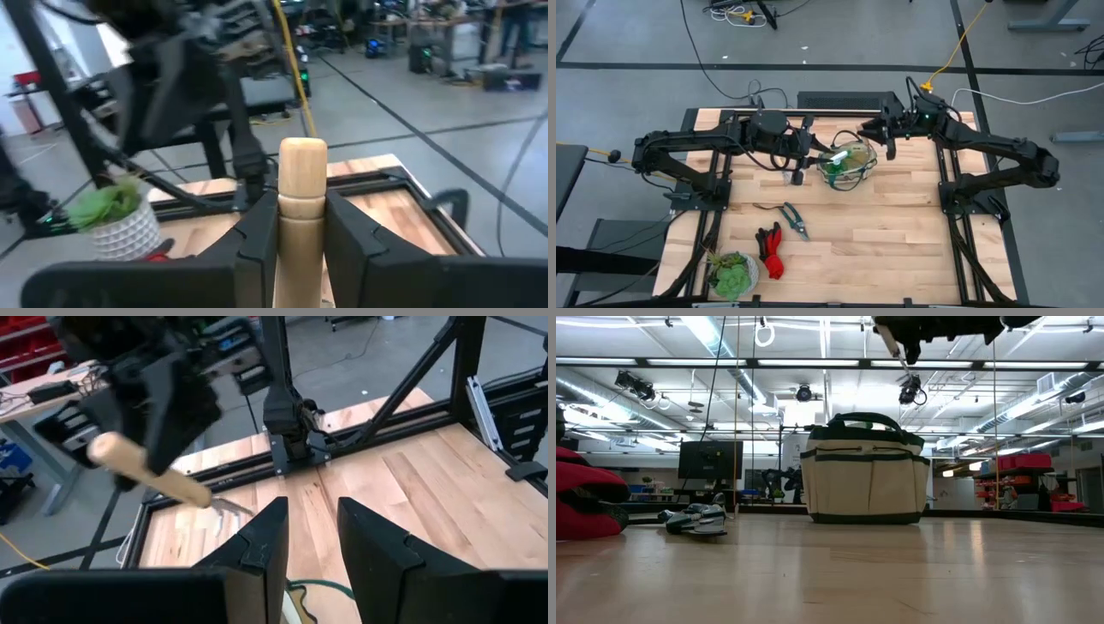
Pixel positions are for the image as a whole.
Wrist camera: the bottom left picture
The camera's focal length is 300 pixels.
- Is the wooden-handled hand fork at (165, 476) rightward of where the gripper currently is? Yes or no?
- No
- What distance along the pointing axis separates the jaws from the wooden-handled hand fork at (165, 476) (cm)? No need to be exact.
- 8 cm
